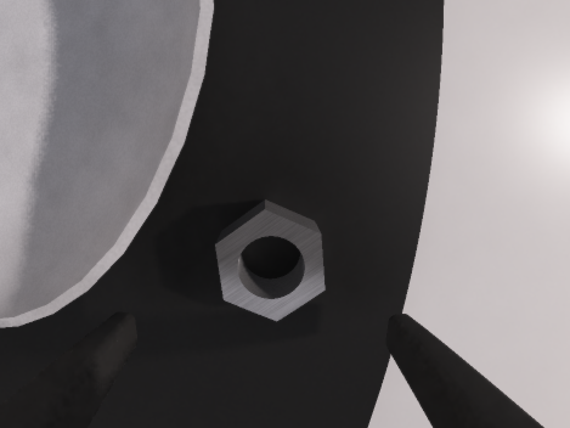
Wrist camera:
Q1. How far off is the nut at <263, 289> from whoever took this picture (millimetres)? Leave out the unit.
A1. 123

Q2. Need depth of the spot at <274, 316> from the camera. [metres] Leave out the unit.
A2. 0.12

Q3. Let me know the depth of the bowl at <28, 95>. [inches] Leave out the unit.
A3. 4

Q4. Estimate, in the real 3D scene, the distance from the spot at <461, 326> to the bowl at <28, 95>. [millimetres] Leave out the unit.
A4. 193

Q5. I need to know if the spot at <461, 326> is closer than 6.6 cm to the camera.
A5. no

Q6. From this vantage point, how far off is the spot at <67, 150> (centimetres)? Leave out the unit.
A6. 12

